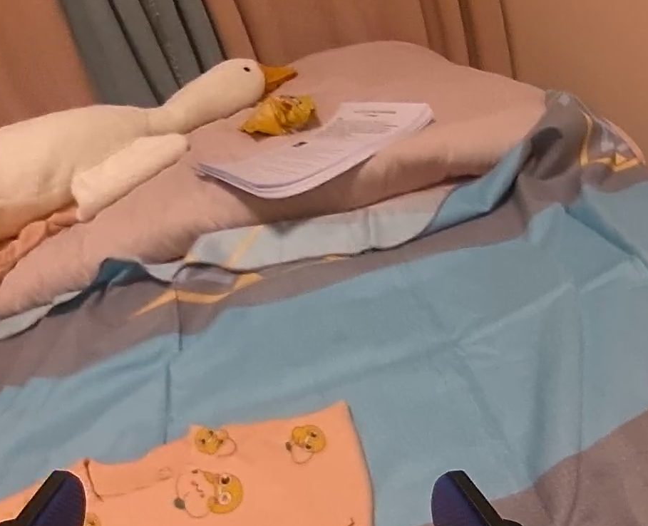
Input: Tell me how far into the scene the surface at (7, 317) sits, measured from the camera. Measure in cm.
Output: about 52.3 cm
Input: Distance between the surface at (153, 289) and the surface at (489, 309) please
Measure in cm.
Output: about 34.9 cm
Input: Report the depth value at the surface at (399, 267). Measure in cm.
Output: about 41.0 cm
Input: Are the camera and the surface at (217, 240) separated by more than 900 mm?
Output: no
